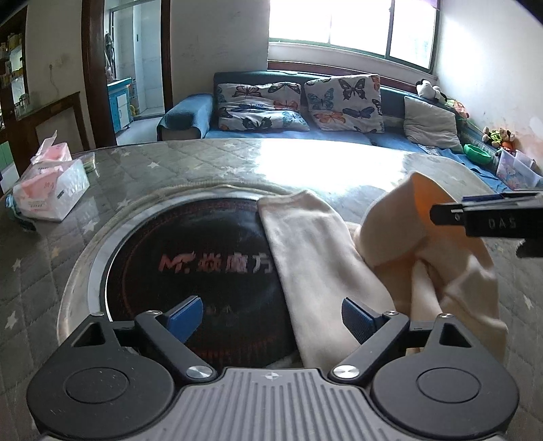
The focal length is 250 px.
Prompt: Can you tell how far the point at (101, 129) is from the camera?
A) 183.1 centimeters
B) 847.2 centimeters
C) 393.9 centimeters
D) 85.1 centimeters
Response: A

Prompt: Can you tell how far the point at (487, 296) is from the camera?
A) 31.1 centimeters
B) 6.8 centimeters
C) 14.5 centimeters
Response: C

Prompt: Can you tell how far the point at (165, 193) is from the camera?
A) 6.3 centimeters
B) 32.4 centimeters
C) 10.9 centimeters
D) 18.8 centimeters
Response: B

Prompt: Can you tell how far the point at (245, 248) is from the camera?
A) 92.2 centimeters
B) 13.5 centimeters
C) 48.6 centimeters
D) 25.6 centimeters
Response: D

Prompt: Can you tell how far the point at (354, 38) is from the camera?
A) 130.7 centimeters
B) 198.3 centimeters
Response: B

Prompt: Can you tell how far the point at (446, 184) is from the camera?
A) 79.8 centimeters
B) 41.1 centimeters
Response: B

